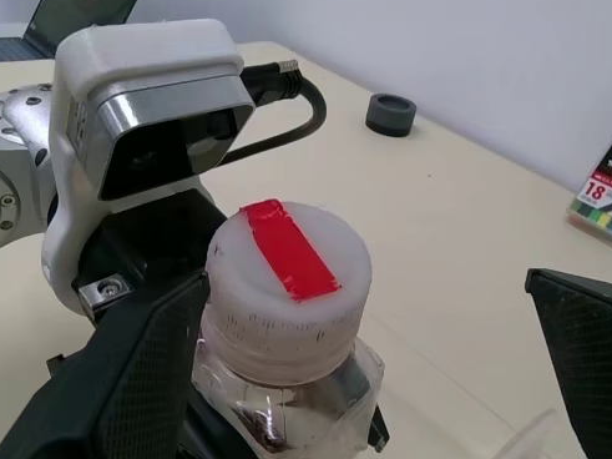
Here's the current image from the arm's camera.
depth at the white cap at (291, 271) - 117 mm
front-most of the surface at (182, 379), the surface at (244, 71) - the surface at (182, 379)
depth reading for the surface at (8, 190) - 204 mm
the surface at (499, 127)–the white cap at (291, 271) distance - 656 mm
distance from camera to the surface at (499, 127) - 690 mm
